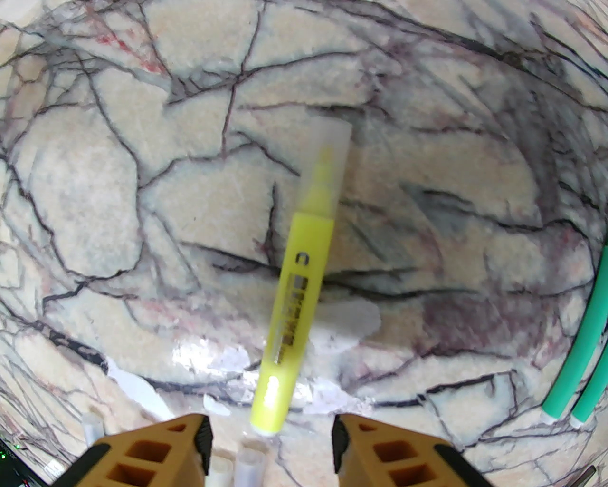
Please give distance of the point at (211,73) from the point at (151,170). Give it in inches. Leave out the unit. 2.0
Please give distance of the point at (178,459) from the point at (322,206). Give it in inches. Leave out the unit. 3.7
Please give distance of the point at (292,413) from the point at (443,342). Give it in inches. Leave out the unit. 3.0
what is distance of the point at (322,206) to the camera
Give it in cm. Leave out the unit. 11.5
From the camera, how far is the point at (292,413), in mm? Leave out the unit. 134
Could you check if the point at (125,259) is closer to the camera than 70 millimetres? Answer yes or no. No
